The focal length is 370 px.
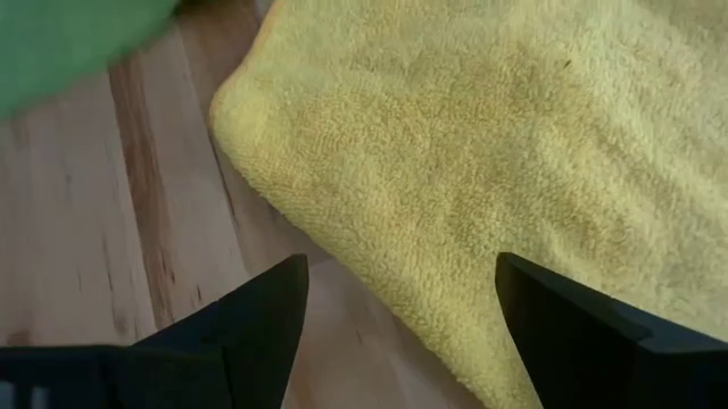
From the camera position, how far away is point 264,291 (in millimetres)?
79

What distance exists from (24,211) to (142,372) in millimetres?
200

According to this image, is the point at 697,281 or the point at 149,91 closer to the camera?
the point at 697,281

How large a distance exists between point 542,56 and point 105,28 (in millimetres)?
228

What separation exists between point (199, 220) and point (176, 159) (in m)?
0.034

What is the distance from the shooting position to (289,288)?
3.44 inches

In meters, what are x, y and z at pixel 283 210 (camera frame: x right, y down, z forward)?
(-0.036, 0.002, 0.160)

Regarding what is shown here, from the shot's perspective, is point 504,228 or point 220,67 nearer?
point 504,228

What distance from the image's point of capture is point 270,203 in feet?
0.533

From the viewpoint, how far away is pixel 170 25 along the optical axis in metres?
0.199

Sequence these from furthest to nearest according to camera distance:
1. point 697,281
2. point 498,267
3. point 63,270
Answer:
1. point 63,270
2. point 697,281
3. point 498,267

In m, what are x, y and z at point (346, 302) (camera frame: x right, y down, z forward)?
(-0.008, 0.038, 0.146)

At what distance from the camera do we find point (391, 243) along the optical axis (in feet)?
0.492

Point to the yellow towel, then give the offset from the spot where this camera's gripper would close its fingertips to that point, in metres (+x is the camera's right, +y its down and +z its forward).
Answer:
[478, 160], offset (0.036, -0.038, 0.044)

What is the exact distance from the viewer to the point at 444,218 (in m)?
0.150

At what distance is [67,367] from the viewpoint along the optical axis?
0.035 metres

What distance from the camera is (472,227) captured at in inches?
5.79
